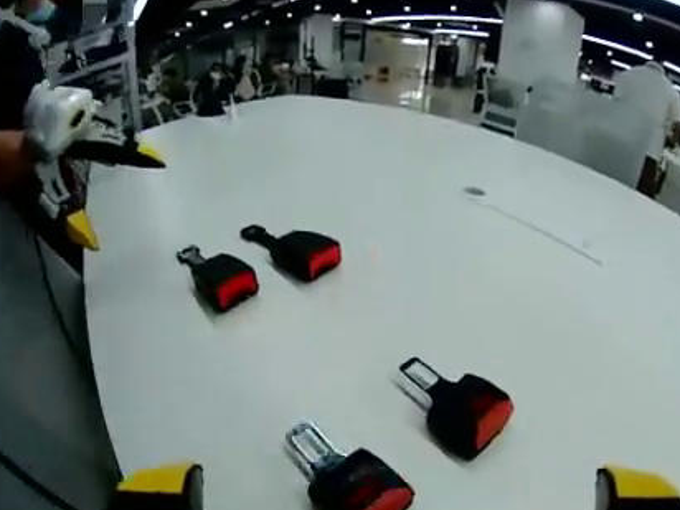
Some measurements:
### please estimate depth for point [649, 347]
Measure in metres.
0.291

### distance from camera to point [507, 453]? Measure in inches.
7.9

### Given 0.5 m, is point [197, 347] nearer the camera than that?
yes

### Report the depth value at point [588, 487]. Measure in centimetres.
17.1

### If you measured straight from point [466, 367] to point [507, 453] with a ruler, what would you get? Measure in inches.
3.2

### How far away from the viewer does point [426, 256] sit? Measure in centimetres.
38.1

